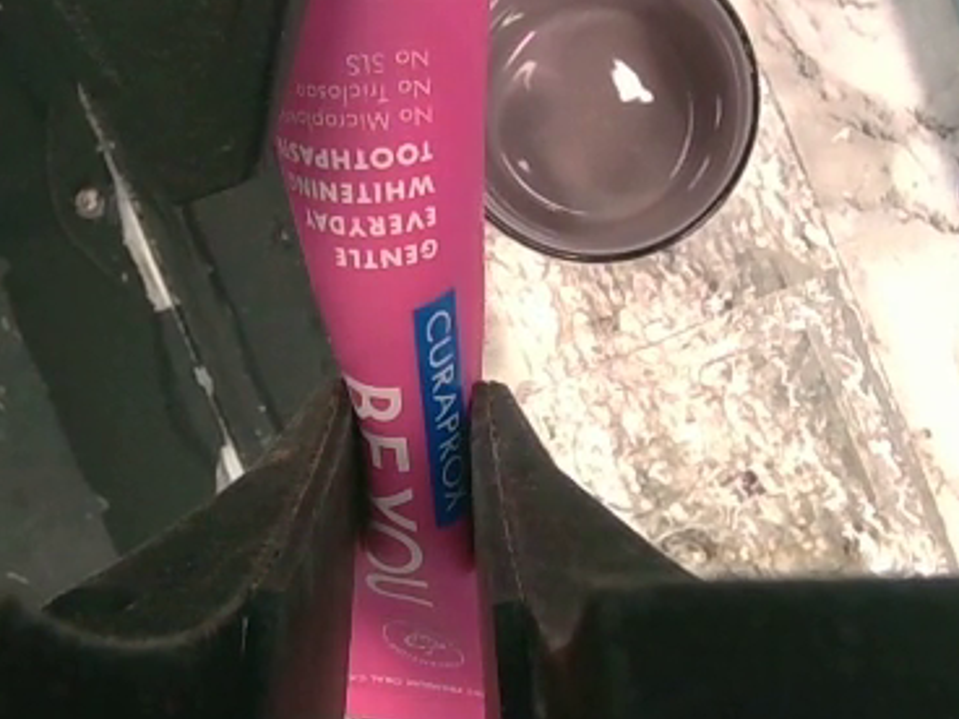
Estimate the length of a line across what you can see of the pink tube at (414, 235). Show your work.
Actual span ≈ 2.2 cm
Opposite edges: (299, 236), (484, 235)
Span in the image = √((484 − 299)² + (236 − 235)²) = 185 px
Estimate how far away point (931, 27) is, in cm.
35.5
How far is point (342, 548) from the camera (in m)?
0.12
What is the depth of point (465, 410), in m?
0.13
